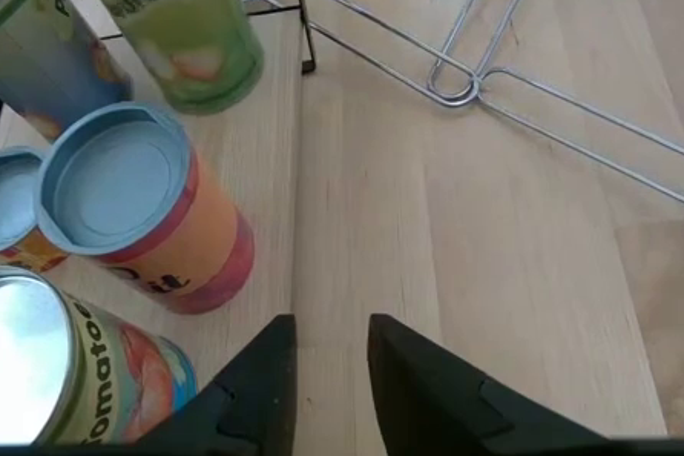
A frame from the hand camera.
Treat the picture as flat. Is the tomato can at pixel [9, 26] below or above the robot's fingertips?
above
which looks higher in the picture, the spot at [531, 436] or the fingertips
the fingertips
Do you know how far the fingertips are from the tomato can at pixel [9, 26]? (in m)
0.223 meters
